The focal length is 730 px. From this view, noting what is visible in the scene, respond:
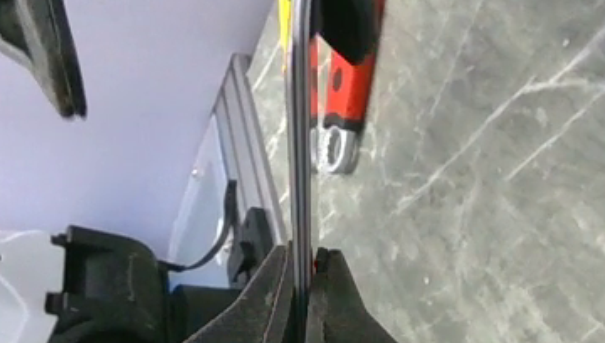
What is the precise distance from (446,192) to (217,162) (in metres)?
0.391

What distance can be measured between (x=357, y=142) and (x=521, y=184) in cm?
15.6

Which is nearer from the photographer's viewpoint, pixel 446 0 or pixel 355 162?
pixel 446 0

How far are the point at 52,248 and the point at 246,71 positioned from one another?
295mm

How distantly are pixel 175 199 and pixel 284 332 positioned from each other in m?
0.722

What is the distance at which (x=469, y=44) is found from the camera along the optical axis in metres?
0.331

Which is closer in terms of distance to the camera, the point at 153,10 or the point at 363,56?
the point at 363,56

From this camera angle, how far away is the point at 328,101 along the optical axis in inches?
17.35

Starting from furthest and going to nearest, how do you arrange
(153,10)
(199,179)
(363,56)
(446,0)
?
(199,179) → (153,10) → (446,0) → (363,56)

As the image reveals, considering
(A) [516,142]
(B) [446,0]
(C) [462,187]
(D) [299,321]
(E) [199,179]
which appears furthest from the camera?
(E) [199,179]

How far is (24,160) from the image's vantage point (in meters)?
0.721

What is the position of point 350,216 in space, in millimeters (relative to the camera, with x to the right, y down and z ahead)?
(28, 26, 423)

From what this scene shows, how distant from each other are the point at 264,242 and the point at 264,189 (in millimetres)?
51

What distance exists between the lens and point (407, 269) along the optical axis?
35.4cm

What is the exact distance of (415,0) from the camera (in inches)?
15.25

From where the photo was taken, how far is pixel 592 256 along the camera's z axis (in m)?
0.242

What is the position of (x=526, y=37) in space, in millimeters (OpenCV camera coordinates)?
(92, -54, 293)

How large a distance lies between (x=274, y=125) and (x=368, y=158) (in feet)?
0.565

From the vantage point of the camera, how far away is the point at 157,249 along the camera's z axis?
0.840 m

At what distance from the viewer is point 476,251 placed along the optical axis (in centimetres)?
30.4

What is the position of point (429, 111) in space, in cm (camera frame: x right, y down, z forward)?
(6.3, -2.9, 35.8)

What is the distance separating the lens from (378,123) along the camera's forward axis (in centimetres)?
40.6
